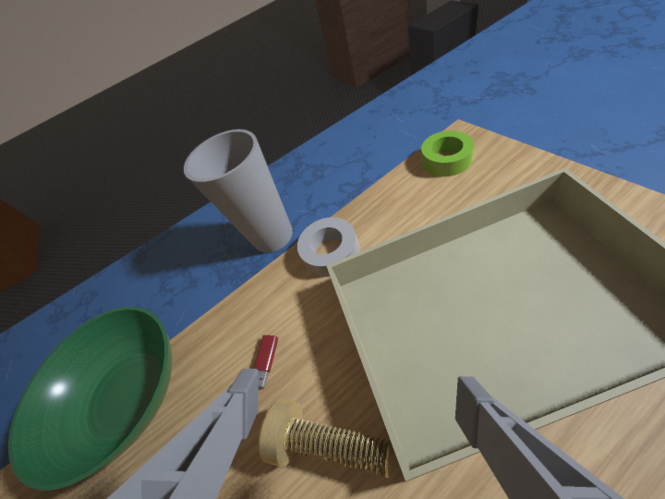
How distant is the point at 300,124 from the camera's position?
2.071 metres

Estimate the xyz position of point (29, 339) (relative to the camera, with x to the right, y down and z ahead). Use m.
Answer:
(-0.336, 0.100, 0.347)

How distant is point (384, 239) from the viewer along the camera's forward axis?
0.305 m

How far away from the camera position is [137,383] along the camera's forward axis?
0.276 metres

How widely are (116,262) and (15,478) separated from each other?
8.43 inches

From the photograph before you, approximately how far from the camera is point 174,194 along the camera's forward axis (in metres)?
1.961

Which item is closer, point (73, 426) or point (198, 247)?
point (73, 426)

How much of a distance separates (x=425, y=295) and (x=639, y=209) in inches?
7.52

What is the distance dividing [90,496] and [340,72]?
8.052 feet

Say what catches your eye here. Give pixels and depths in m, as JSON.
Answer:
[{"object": "cup", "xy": [241, 188], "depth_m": 0.254}, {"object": "bolt", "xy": [319, 442], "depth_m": 0.194}, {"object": "bowl", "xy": [90, 398], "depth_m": 0.279}, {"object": "plug", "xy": [265, 358], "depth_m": 0.256}, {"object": "tray", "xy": [505, 313], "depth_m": 0.234}]

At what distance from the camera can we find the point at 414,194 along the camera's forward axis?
1.082ft

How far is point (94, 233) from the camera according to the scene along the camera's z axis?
6.333 ft

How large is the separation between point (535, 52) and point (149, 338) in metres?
0.581

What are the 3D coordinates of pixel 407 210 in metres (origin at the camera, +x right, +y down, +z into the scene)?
(0.077, -0.040, 0.320)

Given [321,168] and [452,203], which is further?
[321,168]

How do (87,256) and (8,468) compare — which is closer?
(8,468)

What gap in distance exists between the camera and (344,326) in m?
0.264

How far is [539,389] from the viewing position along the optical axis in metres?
0.202
